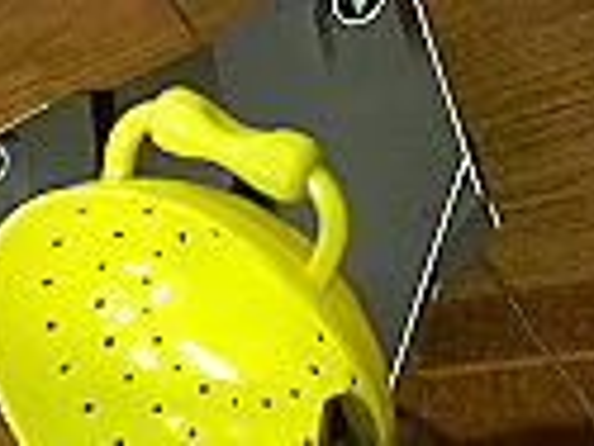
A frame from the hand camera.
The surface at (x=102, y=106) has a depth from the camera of 59.2 centimeters.
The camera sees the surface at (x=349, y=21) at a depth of 43.7 centimeters.
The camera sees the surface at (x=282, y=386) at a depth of 14.2 centimeters.
